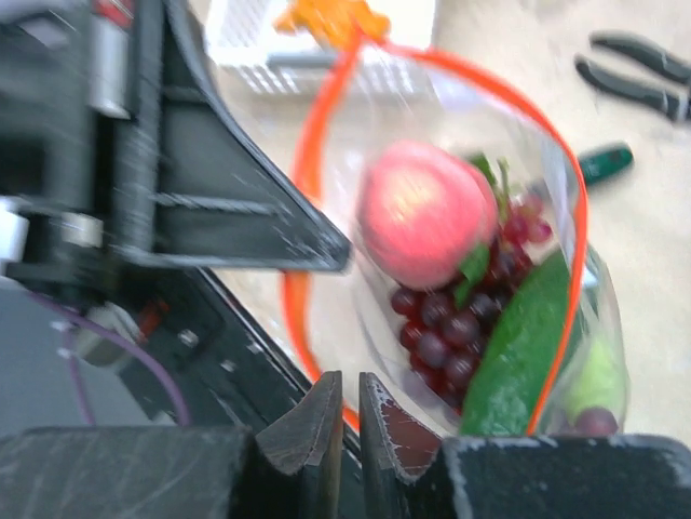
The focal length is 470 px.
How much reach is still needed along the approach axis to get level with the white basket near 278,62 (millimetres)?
348mm in the pointing direction.
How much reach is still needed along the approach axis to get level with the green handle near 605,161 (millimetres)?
260mm in the pointing direction.
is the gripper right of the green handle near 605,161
no
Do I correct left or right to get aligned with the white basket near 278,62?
Should be left.
